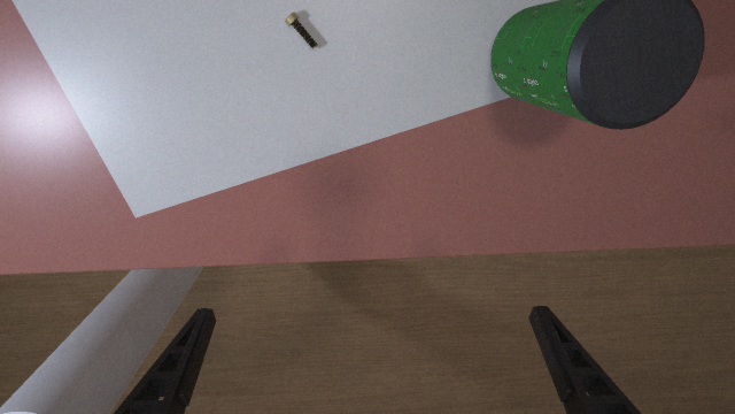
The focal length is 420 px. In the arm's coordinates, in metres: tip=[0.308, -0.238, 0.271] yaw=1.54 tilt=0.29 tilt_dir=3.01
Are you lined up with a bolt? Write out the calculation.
Bolt: at (300, 29)
Going straight down, the gripper lands at: (357, 155)
Error right in the picture: about -0.040 m
Error up in the picture: about 0.091 m
Picture right, in the arm's axes = (cos(yaw), sin(yaw)) = (cos(1.54), sin(1.54)) = (0.031, 1.000)
Picture up, in the arm's axes = (-sin(yaw), cos(yaw)) = (-1.000, 0.031)
Move = error right * picture right + error up * picture up = -0.040 * (0.031, 1.000) + 0.091 * (-1.000, 0.031) = (-0.092, -0.037) m
New position = tip + move = (0.308, -0.238) + (-0.092, -0.037) = (0.216, -0.275) m
Distance to move = sqrt((-0.092)^2 + (-0.037)^2) = 0.099 m
Lined up (within 0.02 m)? 0.099 >= 0.02, so no
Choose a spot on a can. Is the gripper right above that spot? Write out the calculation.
Can: at (601, 58)
Going straight down, the gripper lands at: (357, 155)
Error right in the picture: about 0.111 m
Error up in the picture: about 0.076 m
Picture right, in the arm's axes = (cos(yaw), sin(yaw)) = (cos(1.54), sin(1.54)) = (0.031, 1.000)
Picture up, in the arm's axes = (-sin(yaw), cos(yaw)) = (-1.000, 0.031)
Move = error right * picture right + error up * picture up = 0.111 * (0.031, 1.000) + 0.076 * (-1.000, 0.031) = (-0.073, 0.113) m
New position = tip + move = (0.308, -0.238) + (-0.073, 0.113) = (0.235, -0.125) m
Distance to move = sqrt((-0.073)^2 + 0.113^2) = 0.135 m
Lined up (within 0.02 m)? 0.135 >= 0.02, so no
